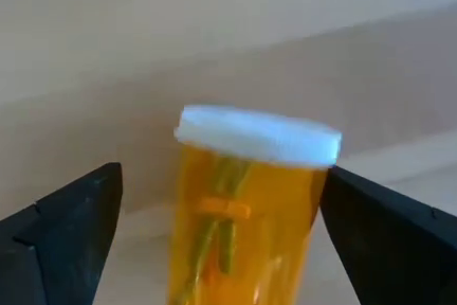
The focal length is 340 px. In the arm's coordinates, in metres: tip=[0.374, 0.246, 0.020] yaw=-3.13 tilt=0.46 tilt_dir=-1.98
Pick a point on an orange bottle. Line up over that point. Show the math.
Orange bottle: pixel (245, 217)
Spot straight below the gripper: (218, 184)
Error right in the image ≈ 0.007 m
Error up in the image ≈ -0.009 m
Image right, in the arm's axes = (cos(yaw), sin(yaw)) = (cos(-3.13), sin(-3.13)) = (-1.000, -0.012)
Image up, in the arm's axes = (-sin(yaw), cos(yaw)) = (0.012, -1.000)
Move = error right × image right + error up × image up = 0.007 × (-1.000, -0.012) + (-0.009) × (0.012, -1.000) = (-0.007, 0.009) m
New position = tip + move = (0.374, 0.246) + (-0.007, 0.009) = (0.367, 0.255) m
Length of the move = √((-0.007)² + 0.009²) = 0.011 m
Lined up to begin with (within 0.02 m)? 0.011 < 0.02, so yes
